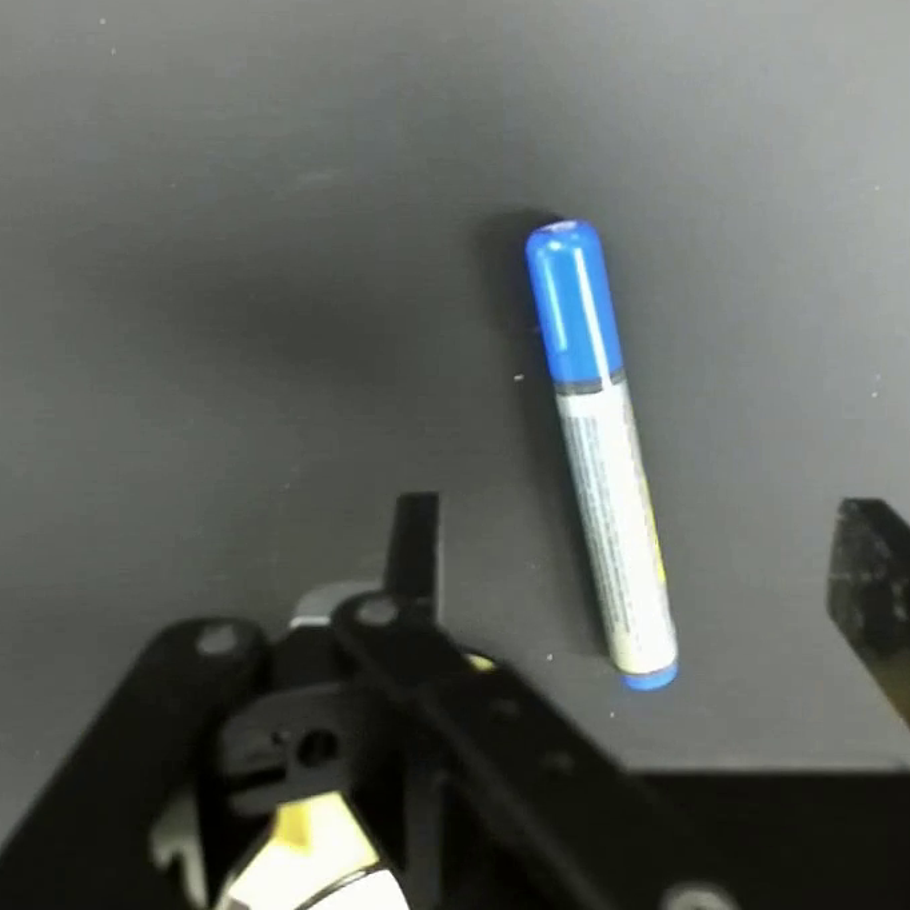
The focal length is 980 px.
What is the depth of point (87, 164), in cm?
22.1
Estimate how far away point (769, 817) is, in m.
0.090
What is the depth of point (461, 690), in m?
0.099
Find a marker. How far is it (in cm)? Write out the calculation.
Pixel: (618, 522)
Endpoints: (568, 462), (640, 448)
Size in the image = √((640 - 568)² + (462 - 448)²) = 73 px
Real size ≈ 1.9 cm
Distance from the camera = focal length · real size / size in the image = 980 · 1.9 / 73 = 25.5 cm
